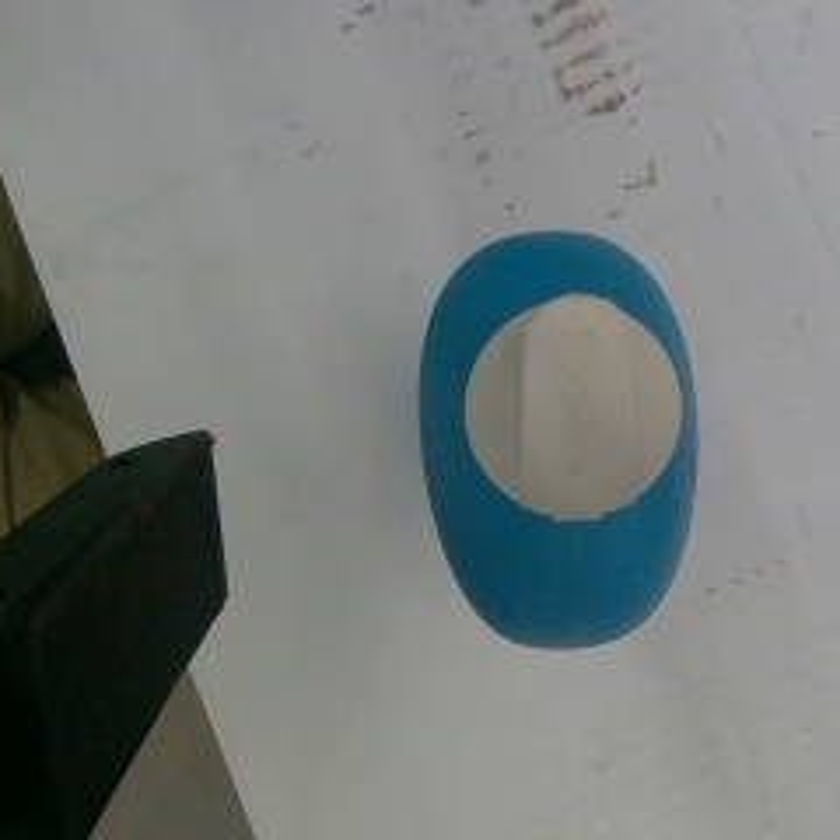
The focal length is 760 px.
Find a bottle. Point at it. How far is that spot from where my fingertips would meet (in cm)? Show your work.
Where the fingertips would meet: at (549, 463), depth ≈ 11.2 cm
Bottle: at (561, 568), depth ≈ 13.5 cm
Forward = object depth − fingertip depth = 13.5 − 11.2 = 2.3 cm
Right of the fingertips ≈ 0.4 cm
Down from the fingertips ≈ 2.0 cm
Straight-line distance = √(forward² + right² + down²) = √(2.3² + 0.4² + 2.0²) = 3.1 cm
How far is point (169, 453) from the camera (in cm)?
8.9
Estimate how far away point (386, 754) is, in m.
0.303
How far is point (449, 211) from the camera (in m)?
0.304
